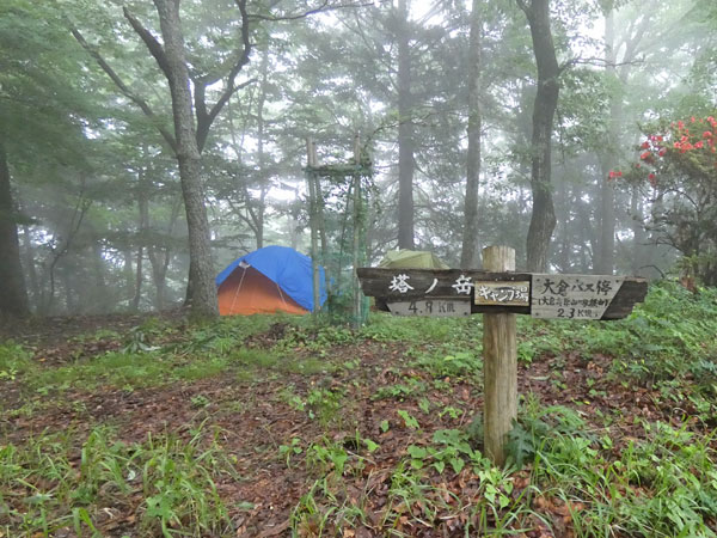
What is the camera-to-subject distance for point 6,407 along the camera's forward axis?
3.83 metres

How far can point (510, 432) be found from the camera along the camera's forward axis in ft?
7.77

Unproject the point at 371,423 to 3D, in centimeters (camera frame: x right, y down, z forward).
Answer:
(10, 125, 309)

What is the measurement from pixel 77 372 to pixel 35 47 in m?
5.94

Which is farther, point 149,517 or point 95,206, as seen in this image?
point 95,206

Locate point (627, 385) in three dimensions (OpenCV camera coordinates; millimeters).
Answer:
(2306, 997, 3273)

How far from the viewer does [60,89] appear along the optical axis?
7.59m

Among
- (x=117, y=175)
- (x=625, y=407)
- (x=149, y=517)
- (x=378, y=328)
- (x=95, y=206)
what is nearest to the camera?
(x=149, y=517)

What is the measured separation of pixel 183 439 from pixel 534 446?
2.61m

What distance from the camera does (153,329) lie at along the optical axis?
652 cm

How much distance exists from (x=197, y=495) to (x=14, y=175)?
1322 centimetres

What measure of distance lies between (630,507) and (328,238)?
5326 millimetres

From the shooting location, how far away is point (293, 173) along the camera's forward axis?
1778 centimetres

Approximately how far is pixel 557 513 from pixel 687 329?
3.11m

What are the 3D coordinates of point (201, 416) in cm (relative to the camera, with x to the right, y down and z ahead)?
(-143, 134, 348)

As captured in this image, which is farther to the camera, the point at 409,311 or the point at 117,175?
the point at 117,175

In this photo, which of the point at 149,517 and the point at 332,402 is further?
the point at 332,402

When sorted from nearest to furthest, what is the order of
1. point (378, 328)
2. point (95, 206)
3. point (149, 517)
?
point (149, 517), point (378, 328), point (95, 206)

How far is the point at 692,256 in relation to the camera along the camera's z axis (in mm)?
6406

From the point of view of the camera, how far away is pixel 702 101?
886 cm

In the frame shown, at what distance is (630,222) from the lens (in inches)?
766

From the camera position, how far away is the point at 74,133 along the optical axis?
8.31 metres

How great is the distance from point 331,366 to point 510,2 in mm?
10129
